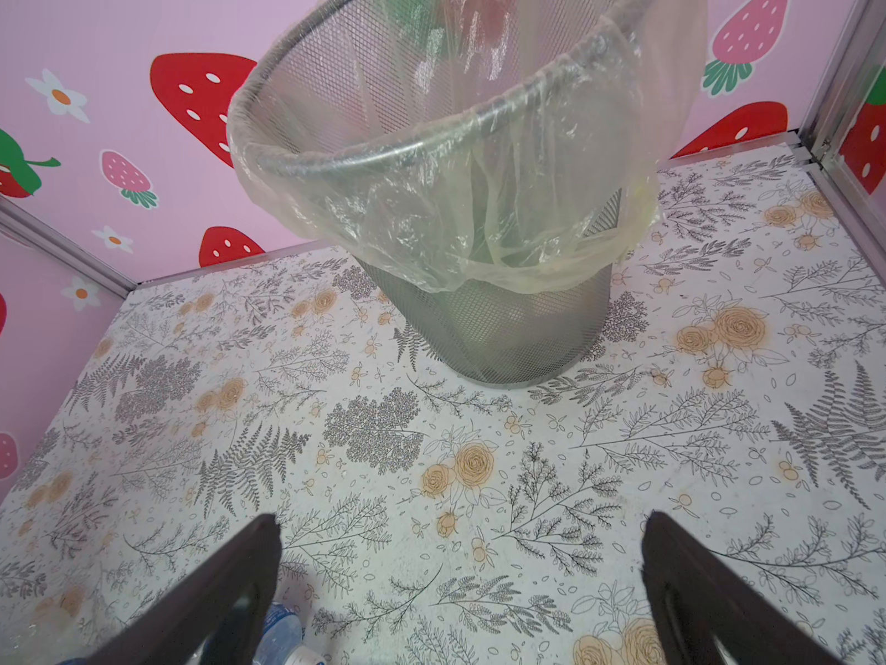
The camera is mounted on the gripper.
Determine the lateral and vertical displacement of the end effector required to align it with the bottle at 277,635 in the end effector's frame. In centimetres, please. Reply in plain English.

I'd say 15.0 centimetres left and 25.4 centimetres down.

